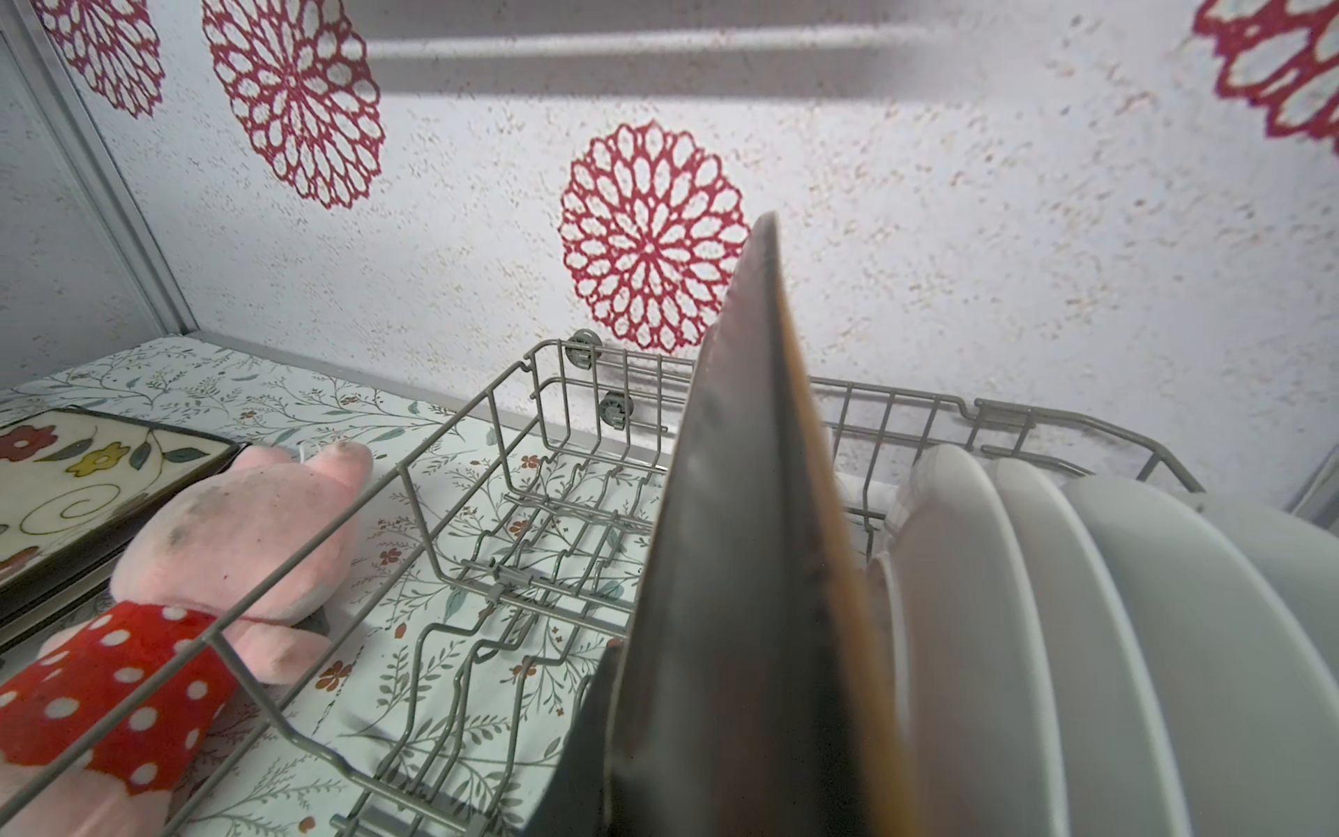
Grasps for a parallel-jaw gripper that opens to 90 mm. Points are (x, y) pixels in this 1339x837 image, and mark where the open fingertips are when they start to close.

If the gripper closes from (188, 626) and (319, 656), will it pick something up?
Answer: No

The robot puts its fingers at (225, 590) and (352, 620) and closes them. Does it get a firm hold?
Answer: No

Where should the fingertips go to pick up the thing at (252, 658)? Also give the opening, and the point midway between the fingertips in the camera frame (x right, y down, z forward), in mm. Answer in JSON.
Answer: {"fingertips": [[306, 518], [383, 568]], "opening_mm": 72, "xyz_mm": [-179, 70, 260]}

